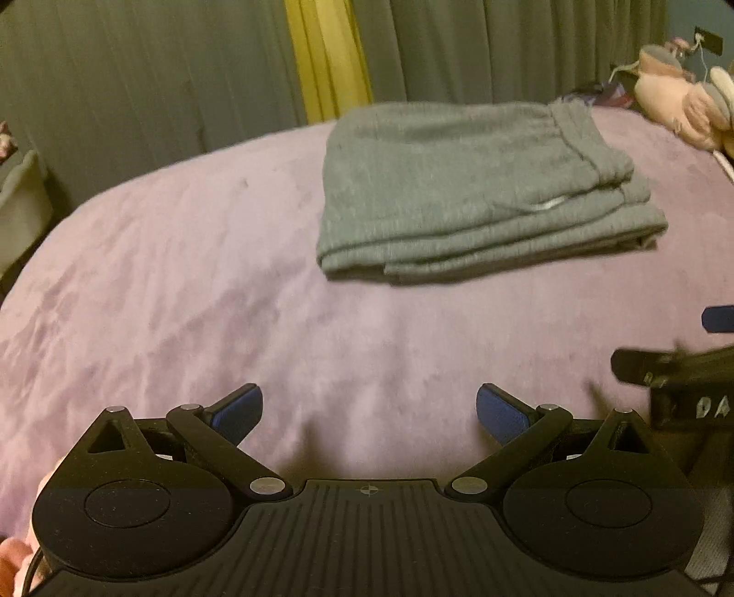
Input: Tell me the distance from the camera to the purple bedspread at (230,299).
Options: 45.0cm | 28.1cm | 17.5cm
Output: 28.1cm
Input: Tell me the distance from the camera to the point at (245,186).
Options: 41.0cm | 70.7cm
Output: 41.0cm
Input: Tell me the distance from the camera to the point at (516,418).
Options: 6.8cm | 10.5cm
Output: 10.5cm
Input: Tell me the distance from the camera to the point at (202,76).
Options: 51.3cm | 94.9cm
Output: 94.9cm
Input: Tell me the distance from the camera to the point at (297,391).
Options: 38.6cm | 13.1cm | 22.4cm | 66.3cm
Output: 22.4cm
Input: Tell me the distance from the camera to the point at (638,179).
Options: 17.5cm | 25.6cm | 11.9cm
Output: 25.6cm
